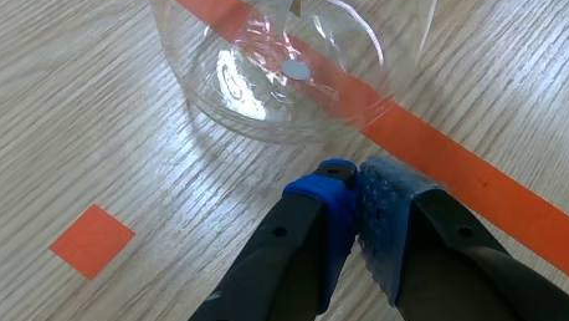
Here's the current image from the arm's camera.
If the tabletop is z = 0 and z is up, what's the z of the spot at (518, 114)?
It's 0mm up.
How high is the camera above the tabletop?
The camera is at 158mm.
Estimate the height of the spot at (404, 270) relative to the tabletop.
Its height is 51mm.
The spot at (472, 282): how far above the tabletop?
It's 77mm up.
